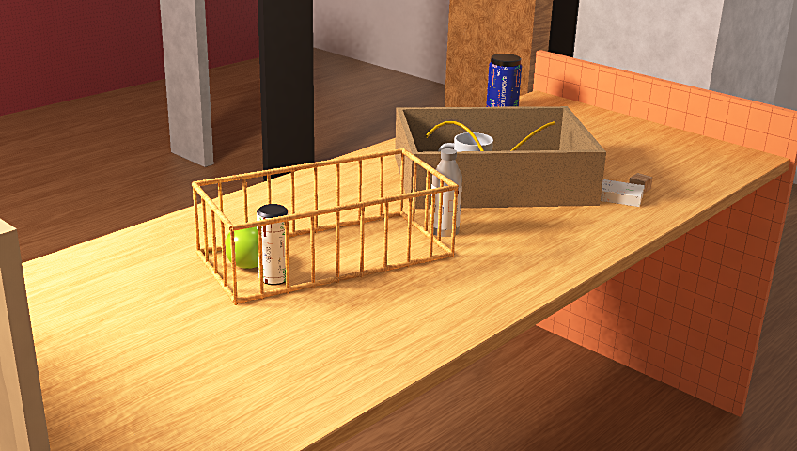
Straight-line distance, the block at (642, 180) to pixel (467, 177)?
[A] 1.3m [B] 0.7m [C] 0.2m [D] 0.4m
D
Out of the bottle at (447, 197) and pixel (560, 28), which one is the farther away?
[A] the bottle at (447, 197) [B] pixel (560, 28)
B
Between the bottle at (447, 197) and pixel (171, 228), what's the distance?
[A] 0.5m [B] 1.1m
A
